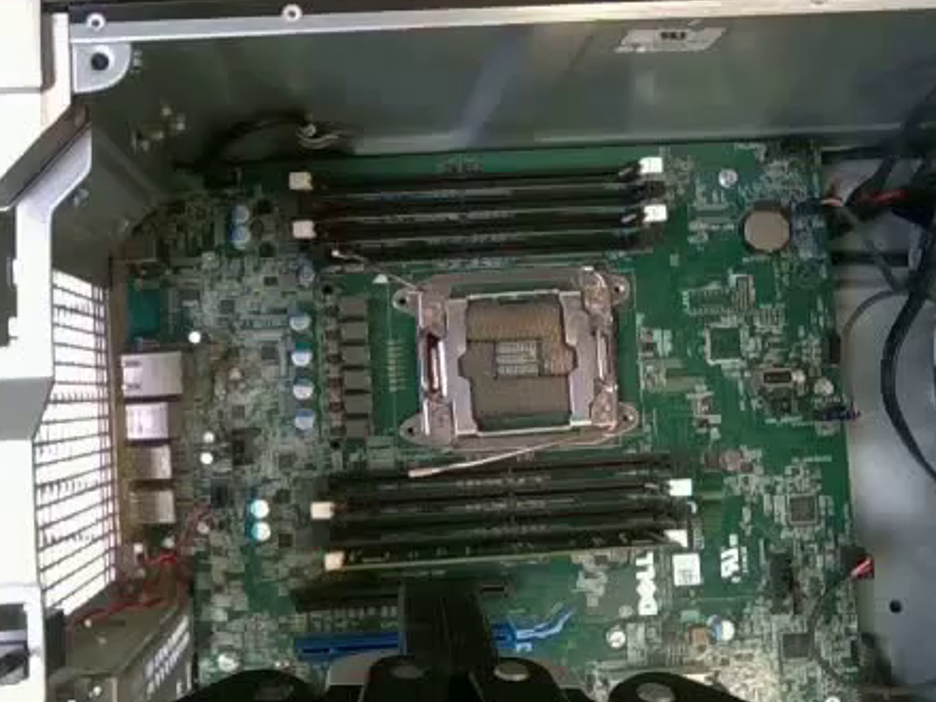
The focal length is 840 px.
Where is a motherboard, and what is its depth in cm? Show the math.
Pixel: (552, 469)
Edge pixels: (128, 445), (843, 437)
Size in pixels = √((843 - 128)² + (445 - 437)²) = 715 px
Physical size ≈ 30.2 cm
Distance = focal length · physical size / size in pixels = 840 · 30.2 / 715 = 35.5 cm
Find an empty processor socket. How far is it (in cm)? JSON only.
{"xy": [520, 352], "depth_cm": 35.7}
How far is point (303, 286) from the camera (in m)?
0.36
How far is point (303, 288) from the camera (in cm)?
35.7
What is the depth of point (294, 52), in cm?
23.1
